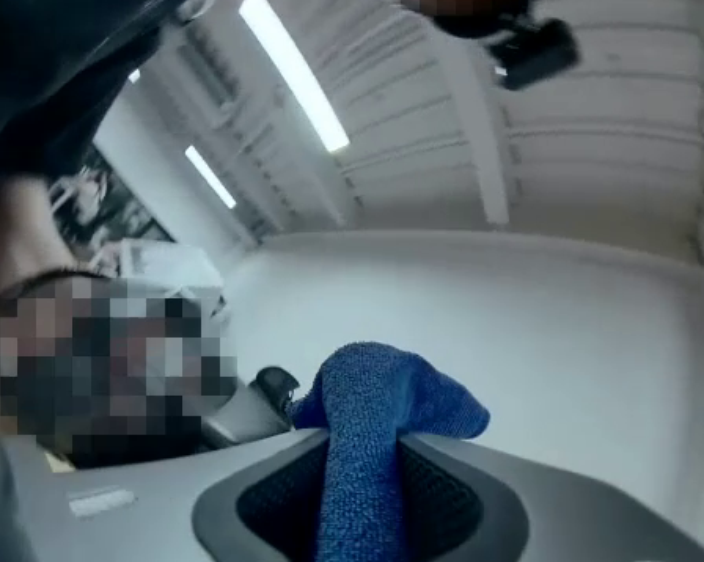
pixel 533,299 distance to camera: 98 centimetres
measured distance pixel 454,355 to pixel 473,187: 136 centimetres
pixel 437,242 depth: 165 centimetres
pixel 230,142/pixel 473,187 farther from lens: pixel 230,142
